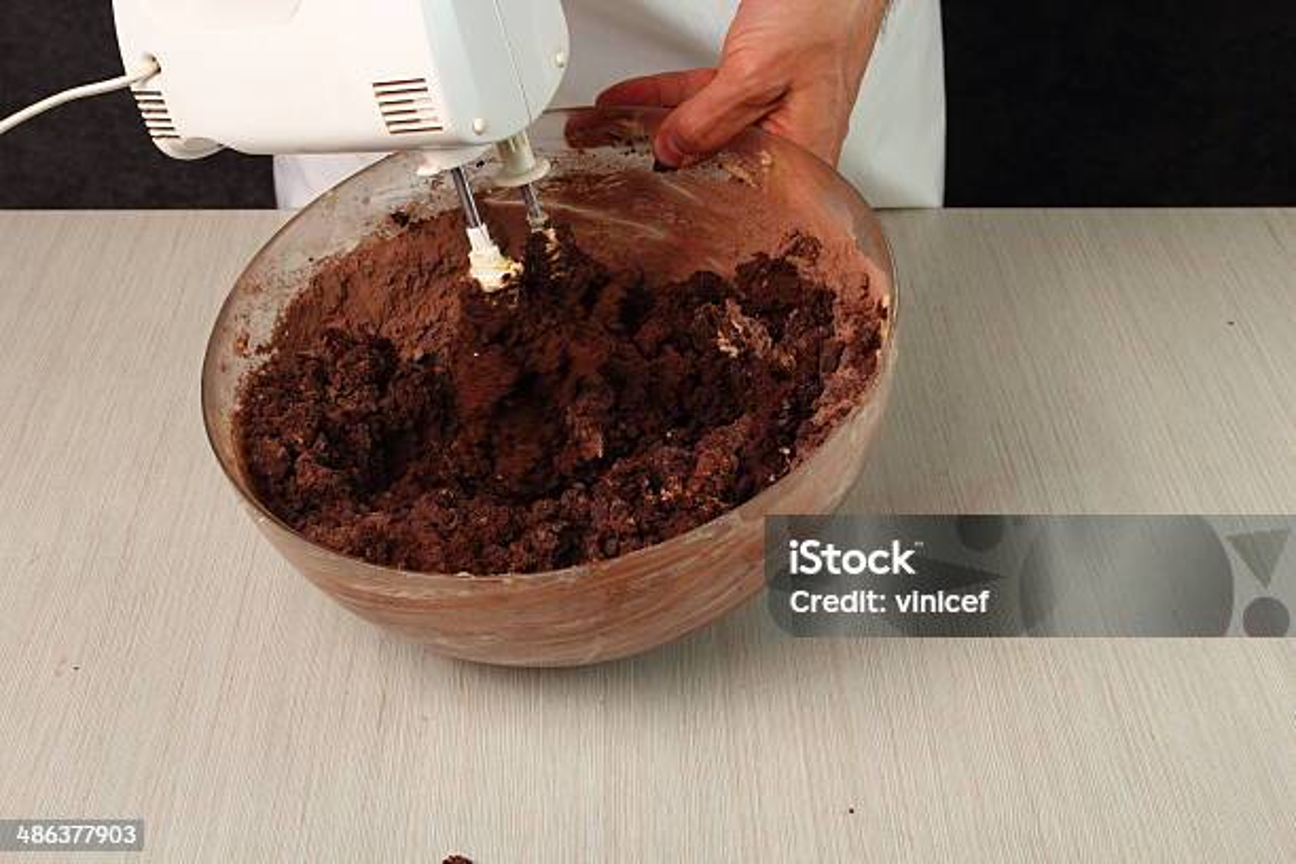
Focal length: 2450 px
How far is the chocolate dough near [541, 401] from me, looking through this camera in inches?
Roughly 40.5 in.
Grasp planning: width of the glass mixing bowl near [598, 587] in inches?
Somewhere near 10.1 in.
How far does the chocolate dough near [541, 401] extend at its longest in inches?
close to 10.5 in
